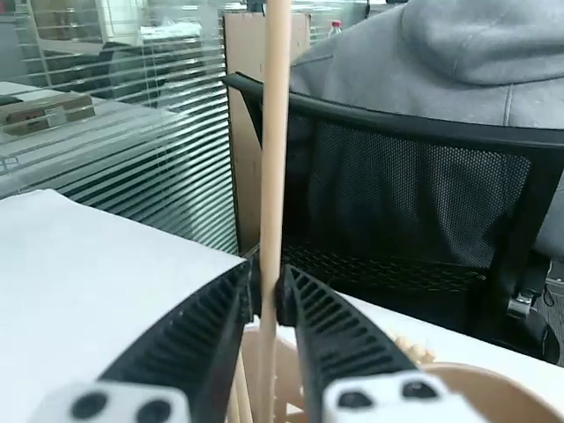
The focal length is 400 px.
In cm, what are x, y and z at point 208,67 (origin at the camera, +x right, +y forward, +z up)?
(-21.5, 104.0, 37.7)

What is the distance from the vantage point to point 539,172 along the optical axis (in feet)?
1.611

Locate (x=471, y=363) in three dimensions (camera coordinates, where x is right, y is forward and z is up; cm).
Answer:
(16.9, 37.6, -14.3)

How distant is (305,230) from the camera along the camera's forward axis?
74.6 centimetres

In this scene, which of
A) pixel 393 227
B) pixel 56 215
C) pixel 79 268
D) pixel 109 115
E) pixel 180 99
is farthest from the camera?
pixel 180 99

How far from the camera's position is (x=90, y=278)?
17.80 inches

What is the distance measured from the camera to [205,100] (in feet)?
3.482

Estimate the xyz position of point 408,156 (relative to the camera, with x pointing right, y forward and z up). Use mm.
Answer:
(166, 563, 79)

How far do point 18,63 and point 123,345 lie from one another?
61.5cm

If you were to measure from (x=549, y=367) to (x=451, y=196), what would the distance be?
26.1 cm

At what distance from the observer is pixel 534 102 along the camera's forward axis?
537 mm

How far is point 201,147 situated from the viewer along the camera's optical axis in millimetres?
1077

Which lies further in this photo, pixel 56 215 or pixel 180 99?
pixel 180 99

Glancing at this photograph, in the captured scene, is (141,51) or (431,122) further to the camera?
(141,51)

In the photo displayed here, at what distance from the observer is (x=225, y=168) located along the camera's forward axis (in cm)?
116.7

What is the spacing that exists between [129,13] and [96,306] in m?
0.683

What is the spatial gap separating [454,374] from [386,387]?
0.294 ft

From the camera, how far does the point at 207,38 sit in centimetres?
101.6

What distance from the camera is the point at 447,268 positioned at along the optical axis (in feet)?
2.199

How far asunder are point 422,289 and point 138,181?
0.675 metres

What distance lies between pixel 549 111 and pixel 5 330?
68.1 cm

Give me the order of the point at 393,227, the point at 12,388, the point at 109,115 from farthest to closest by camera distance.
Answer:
1. the point at 109,115
2. the point at 393,227
3. the point at 12,388

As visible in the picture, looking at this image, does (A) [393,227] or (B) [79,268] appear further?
(A) [393,227]
